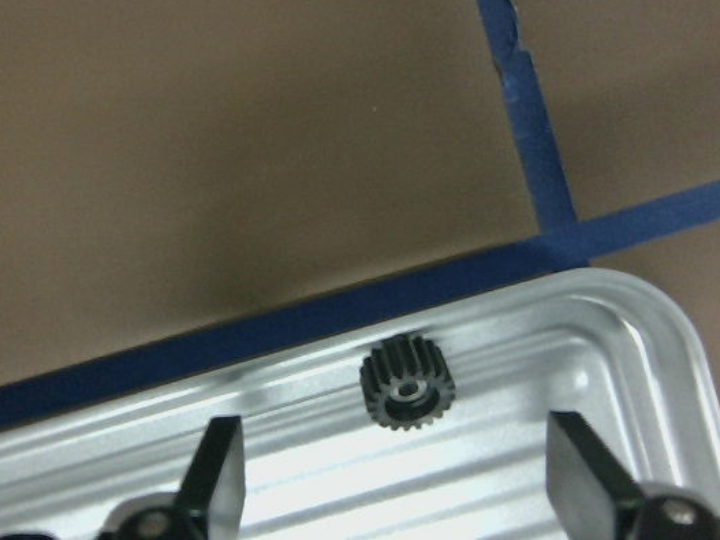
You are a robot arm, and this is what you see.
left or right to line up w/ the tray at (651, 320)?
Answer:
It's right for the tray at (651, 320).
